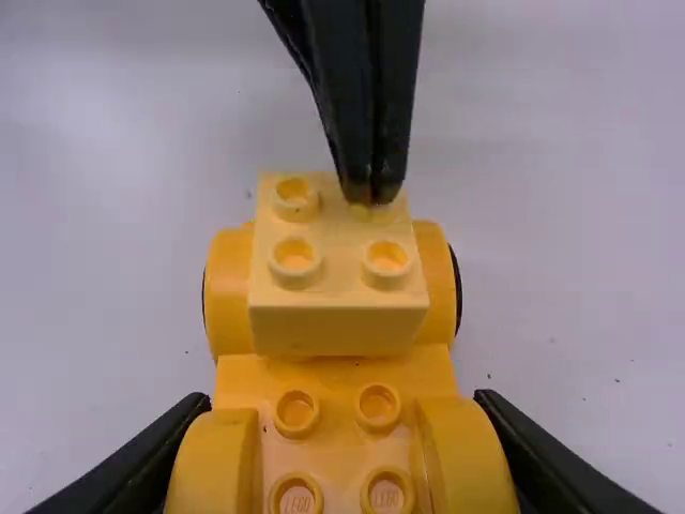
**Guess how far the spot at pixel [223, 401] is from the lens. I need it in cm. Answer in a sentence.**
Looking through the camera, the spot at pixel [223, 401] is about 8.6 cm away.

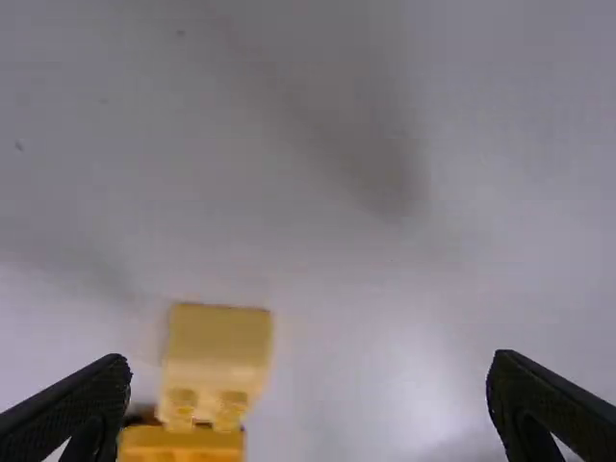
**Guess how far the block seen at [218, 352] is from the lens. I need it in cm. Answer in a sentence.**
Looking through the camera, the block seen at [218, 352] is about 11.6 cm away.

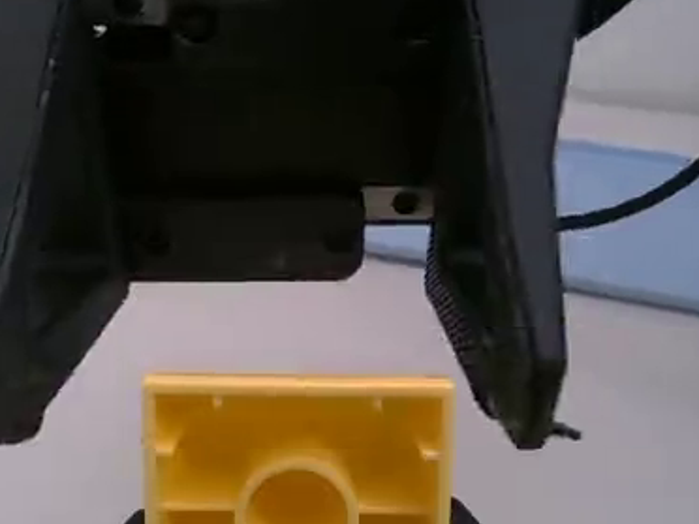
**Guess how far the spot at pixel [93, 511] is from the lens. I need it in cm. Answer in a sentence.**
Looking through the camera, the spot at pixel [93, 511] is about 35.5 cm away.

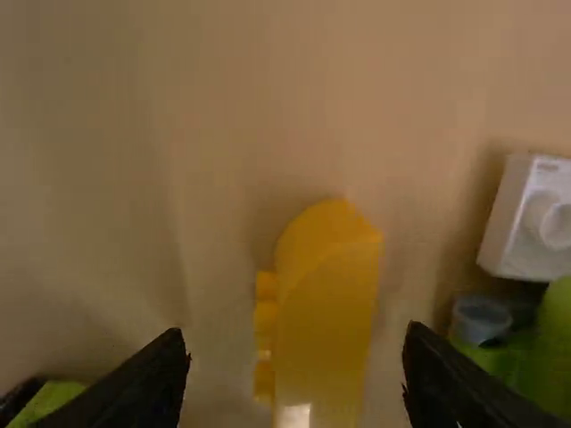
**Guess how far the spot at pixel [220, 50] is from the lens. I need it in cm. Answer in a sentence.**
Looking through the camera, the spot at pixel [220, 50] is about 8.7 cm away.

